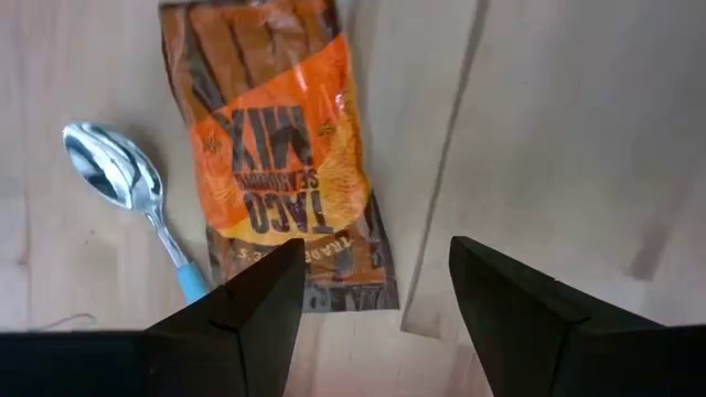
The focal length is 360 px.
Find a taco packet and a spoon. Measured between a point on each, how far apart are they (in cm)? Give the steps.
Taco packet: at (280, 165), depth ≈ 12.8 cm
Spoon: at (121, 181), depth ≈ 14.2 cm
Difference across the image ≈ 6.6 cm
Depth difference = 14.2 − 12.8 = 1.4 cm
Straight-line distance = √(difference across the image² + depth difference²) = √(6.6² + 1.4²) = 6.7 cm
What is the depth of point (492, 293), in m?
0.088
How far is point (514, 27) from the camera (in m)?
0.123
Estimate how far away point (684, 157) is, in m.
0.125
